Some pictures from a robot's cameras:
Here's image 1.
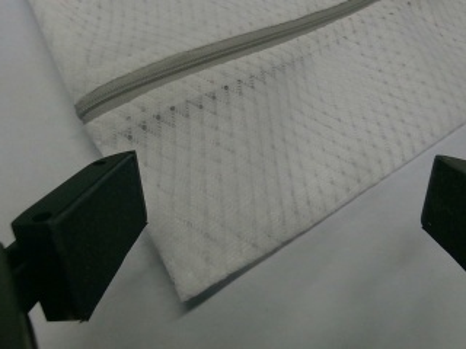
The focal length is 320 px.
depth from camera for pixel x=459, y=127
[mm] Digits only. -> 144
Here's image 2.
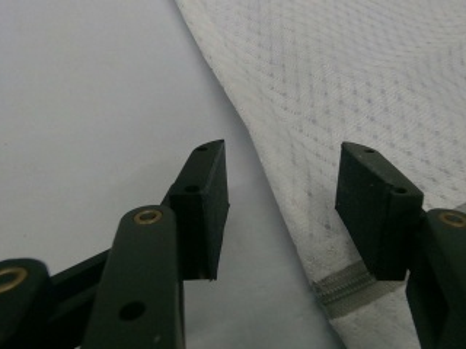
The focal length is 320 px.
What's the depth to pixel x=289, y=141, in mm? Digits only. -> 126
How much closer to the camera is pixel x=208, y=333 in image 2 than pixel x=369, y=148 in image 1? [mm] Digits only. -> 37
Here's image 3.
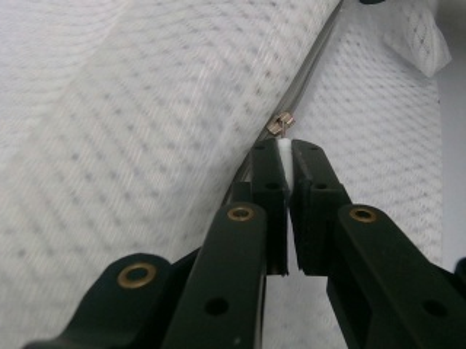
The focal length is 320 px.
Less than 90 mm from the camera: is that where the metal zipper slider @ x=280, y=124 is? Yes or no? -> no
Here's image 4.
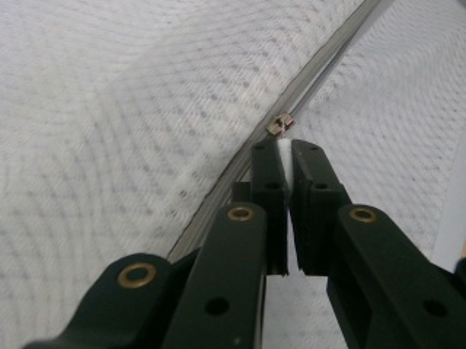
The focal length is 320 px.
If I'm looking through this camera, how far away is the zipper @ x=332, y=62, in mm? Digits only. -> 174
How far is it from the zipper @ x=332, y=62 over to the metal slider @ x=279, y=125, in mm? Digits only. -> 62
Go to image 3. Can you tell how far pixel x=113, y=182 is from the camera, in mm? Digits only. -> 126
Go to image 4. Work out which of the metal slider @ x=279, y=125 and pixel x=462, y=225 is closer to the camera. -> metal slider @ x=279, y=125
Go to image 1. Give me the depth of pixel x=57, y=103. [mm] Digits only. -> 144
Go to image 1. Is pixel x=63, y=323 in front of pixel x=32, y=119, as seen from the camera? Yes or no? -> yes
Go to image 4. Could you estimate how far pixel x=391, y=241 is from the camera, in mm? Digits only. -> 62
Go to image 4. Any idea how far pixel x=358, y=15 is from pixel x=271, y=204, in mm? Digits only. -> 162
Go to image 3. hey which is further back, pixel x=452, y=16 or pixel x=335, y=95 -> pixel x=452, y=16
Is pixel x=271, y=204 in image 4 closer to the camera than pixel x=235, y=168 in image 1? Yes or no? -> yes
